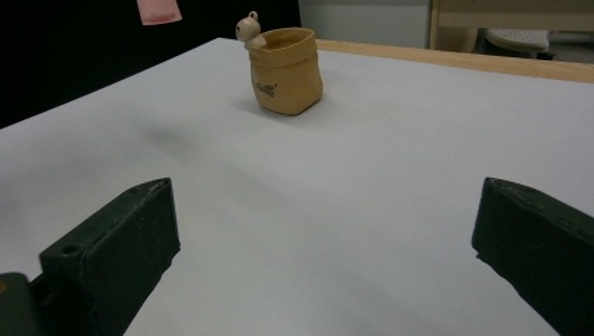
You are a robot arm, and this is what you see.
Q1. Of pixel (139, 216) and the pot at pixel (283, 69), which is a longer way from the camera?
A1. The pot at pixel (283, 69).

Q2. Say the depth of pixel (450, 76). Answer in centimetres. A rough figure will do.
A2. Roughly 35 cm.

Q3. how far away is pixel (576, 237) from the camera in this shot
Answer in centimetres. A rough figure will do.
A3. Roughly 6 cm.

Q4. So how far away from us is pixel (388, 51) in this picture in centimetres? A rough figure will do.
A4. Roughly 50 cm.

